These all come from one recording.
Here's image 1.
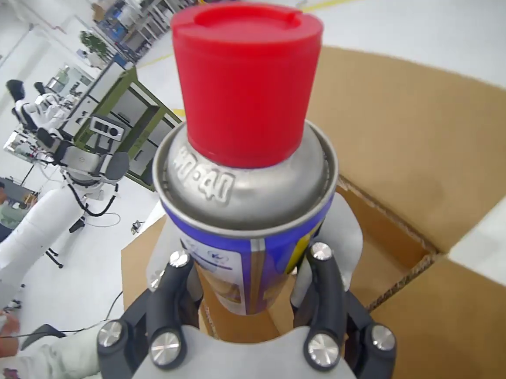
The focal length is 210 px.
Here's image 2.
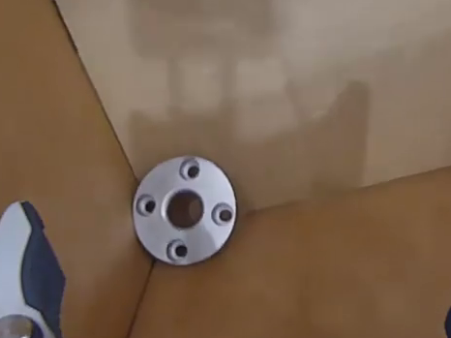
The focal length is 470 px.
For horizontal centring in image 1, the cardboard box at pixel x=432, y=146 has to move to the left.
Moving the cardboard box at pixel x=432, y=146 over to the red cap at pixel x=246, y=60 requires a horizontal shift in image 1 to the left.
